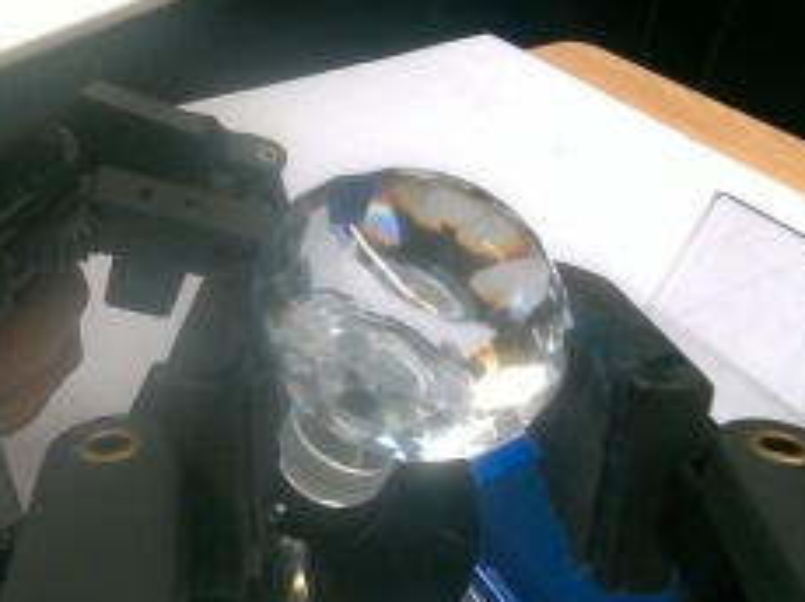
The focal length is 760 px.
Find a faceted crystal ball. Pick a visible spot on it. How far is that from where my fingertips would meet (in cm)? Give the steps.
Where the fingertips would meet: at (398, 345), depth ≈ 11.2 cm
Faceted crystal ball: at (414, 309), depth ≈ 7.9 cm
Ahead = object depth − fingertip depth = 7.9 − 11.2 = -3.3 cm
Right of the fingertips ≈ -0.1 cm
Down from the fingertips ≈ -0.6 cm
Distance = √(ahead² + right² + down²) = √((-3.3)² + (-0.1)² + (-0.6)²) = 3.4 cm
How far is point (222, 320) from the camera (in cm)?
8.7
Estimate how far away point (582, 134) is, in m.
0.465
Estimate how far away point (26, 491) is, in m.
0.261
